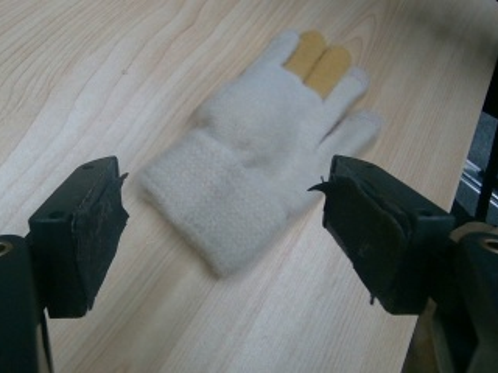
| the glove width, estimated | 8.8 centimetres. |
